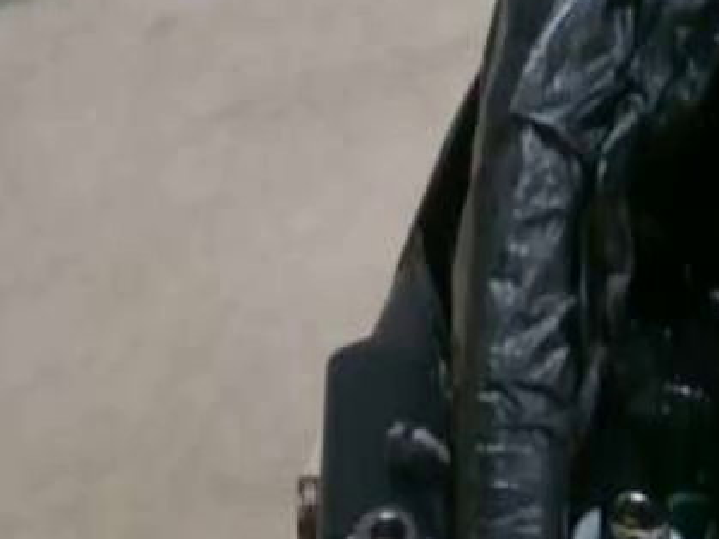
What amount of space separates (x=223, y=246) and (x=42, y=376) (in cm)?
16.5

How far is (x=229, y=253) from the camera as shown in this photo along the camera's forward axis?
70.1 centimetres

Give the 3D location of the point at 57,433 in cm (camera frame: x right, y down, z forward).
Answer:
(-22.0, 8.9, 60.1)

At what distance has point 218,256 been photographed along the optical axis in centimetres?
69.9

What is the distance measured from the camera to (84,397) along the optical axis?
0.62m

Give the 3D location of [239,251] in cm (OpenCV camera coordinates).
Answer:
(-10.0, -1.1, 70.0)

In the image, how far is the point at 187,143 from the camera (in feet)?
2.62

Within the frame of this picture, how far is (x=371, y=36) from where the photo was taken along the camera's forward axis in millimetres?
882

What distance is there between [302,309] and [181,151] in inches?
8.43

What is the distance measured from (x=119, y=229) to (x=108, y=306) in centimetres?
7.7

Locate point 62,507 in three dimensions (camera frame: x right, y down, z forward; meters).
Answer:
(-0.202, 0.121, 0.561)

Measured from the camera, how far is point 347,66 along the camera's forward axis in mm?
851

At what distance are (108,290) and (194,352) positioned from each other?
0.10 meters

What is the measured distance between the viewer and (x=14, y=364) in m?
0.65

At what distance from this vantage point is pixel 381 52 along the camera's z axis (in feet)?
2.83

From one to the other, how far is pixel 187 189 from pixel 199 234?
0.05 m

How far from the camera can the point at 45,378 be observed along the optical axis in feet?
2.08
